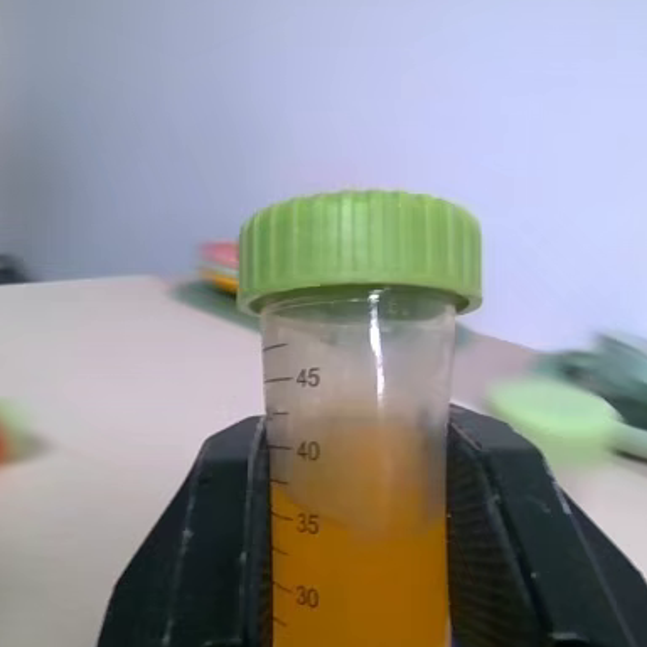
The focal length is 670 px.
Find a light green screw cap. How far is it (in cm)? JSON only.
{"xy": [351, 236], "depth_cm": 7.8}
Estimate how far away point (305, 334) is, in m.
0.086
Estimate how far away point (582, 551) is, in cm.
6.3
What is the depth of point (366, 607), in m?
0.086
